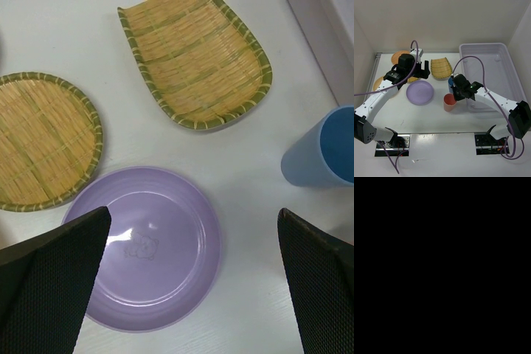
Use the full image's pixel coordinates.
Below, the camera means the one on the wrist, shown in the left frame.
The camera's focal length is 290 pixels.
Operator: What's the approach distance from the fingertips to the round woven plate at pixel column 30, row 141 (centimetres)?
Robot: Around 18.9 cm
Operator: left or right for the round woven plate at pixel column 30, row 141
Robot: Left
